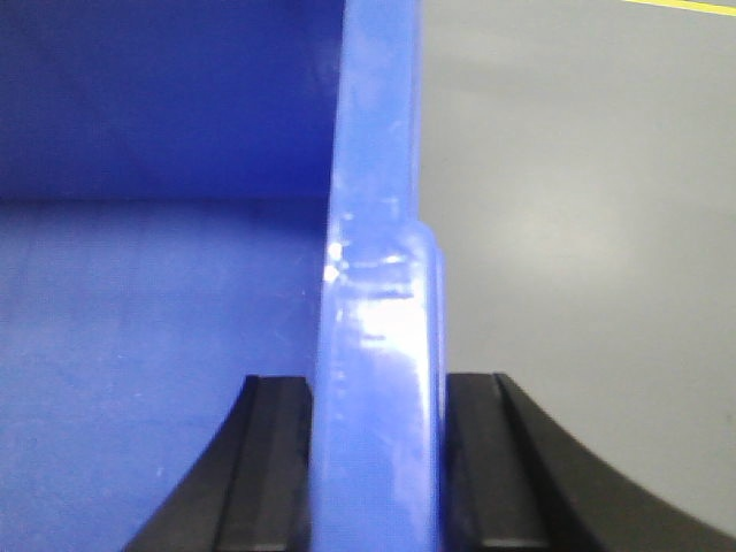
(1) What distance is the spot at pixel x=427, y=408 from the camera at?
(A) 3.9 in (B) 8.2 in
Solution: (A) 3.9 in
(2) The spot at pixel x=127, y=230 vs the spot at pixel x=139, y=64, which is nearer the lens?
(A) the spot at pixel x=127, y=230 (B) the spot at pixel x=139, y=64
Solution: (B) the spot at pixel x=139, y=64
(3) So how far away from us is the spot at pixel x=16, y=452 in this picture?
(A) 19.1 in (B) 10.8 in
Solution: (B) 10.8 in
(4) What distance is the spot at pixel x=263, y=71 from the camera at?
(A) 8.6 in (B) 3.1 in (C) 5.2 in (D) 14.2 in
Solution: (A) 8.6 in
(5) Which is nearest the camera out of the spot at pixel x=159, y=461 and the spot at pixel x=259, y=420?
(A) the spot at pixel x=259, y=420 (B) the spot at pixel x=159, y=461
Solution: (A) the spot at pixel x=259, y=420
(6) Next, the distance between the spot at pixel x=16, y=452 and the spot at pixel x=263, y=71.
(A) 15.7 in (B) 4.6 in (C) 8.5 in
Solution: (C) 8.5 in
